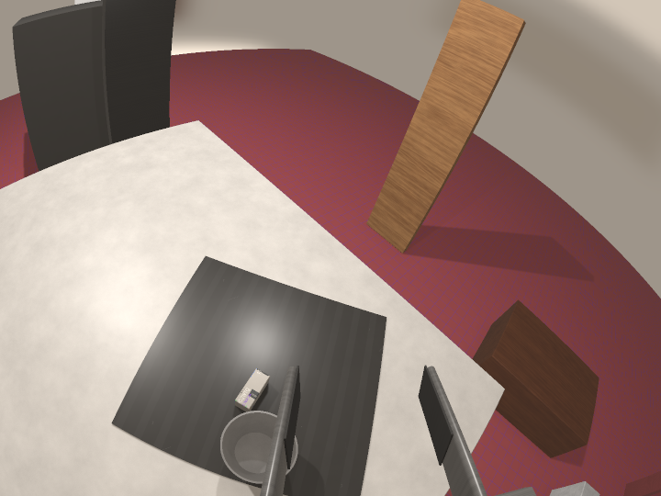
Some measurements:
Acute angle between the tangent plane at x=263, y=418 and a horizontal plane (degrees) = 82
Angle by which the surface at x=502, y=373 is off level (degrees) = 89
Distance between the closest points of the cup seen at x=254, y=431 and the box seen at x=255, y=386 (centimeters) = 1.9
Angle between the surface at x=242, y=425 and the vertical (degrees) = 11
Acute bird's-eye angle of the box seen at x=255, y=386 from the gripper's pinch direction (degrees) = 67
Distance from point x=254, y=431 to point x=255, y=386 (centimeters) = 6.1
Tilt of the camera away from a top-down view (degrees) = 46
